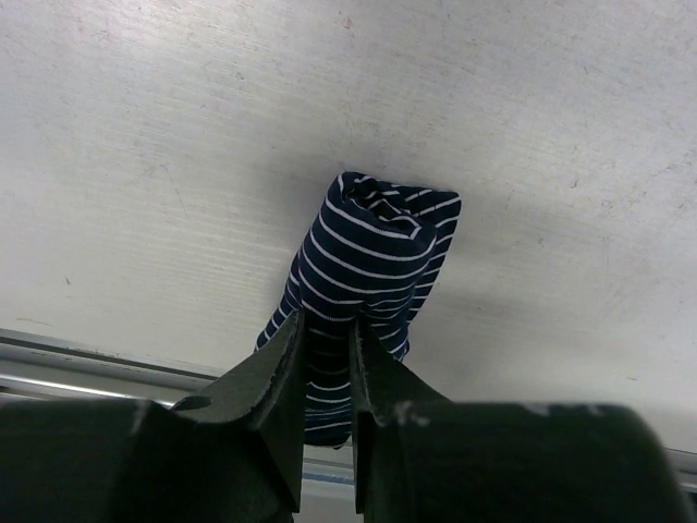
Quick one: the white table at (x=164, y=163) or the spot at pixel (x=413, y=55), which is farther out from the camera? Reply in plain English. Answer: My answer is the white table at (x=164, y=163).
what is distance of the metal rail at (x=88, y=376) to the camera
In cm, please. Reply in plain English. Answer: 24.0 centimeters.
What's the straight distance from the metal rail at (x=88, y=376) over to the white table at (x=164, y=163)? In cm, please. Reply in plain English. Answer: Roughly 15.6 centimeters in a straight line.
Estimate the distance from the camera to the spot at pixel (x=248, y=277). In cm, please. Reply in plain English. Answer: About 18.5 centimeters from the camera.
distance camera the spot at pixel (x=196, y=238)
In cm, please. Reply in plain English. Answer: Roughly 17.2 centimeters.
